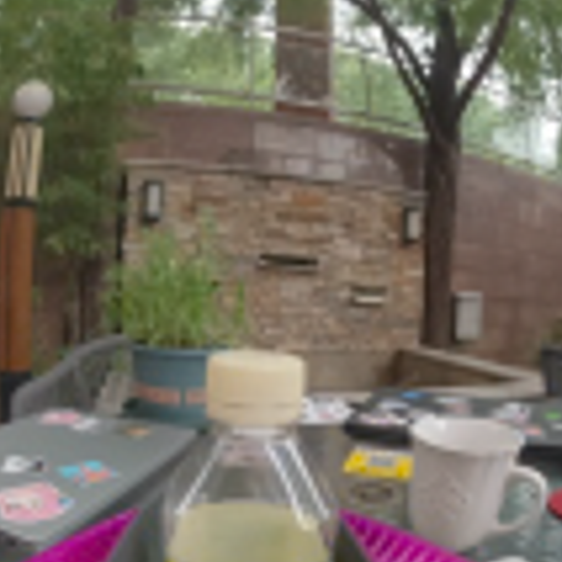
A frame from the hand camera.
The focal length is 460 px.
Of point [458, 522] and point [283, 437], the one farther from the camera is point [458, 522].
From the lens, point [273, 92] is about 362 cm away.
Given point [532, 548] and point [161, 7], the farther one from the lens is point [161, 7].
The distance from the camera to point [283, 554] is 11 cm.
